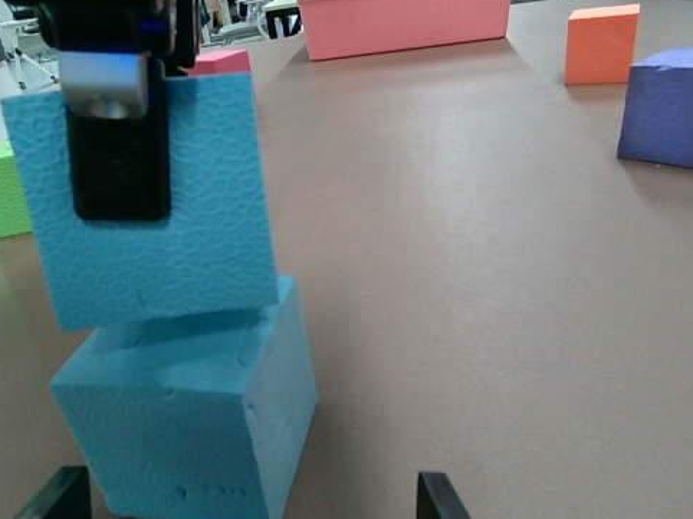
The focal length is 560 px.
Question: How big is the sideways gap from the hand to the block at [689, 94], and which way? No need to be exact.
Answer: 25 centimeters right, roughly.

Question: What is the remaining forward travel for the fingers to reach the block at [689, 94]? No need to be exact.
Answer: Something like 19 centimeters.

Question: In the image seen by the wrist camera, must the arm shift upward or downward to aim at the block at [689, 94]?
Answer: Up, as the camera sees it.

